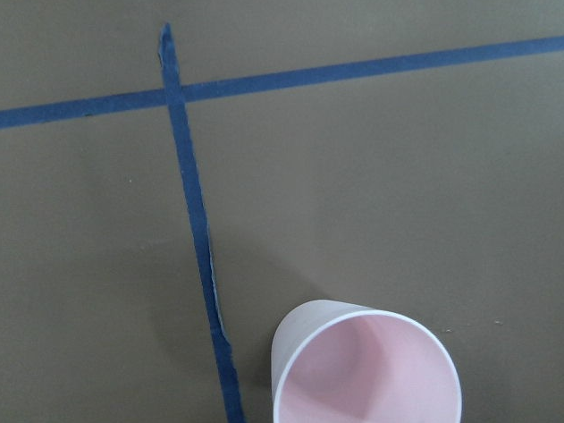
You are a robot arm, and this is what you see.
> Can you tell me which is farther away, the surface at 498,129 or the surface at 15,265?
surface at 498,129
> Can you tell me which is farther away, the surface at 505,188 or the surface at 147,265?
surface at 505,188
> What's the length of the vector from the surface at 18,249 to the surface at 306,43 in meters? Digits only.
0.198
> How far is the surface at 18,249 from me, looking through this camera in meters? Digits only.
0.220
> Give me the range from the camera to the surface at 333,404. In meters, please. Digits only.
0.240
> What distance is the surface at 306,43 from the camera at in meters? Digits only.
0.249
> How far apart are the surface at 505,188 and the surface at 147,265 in real space, point to point in meters? Digits only.
0.224
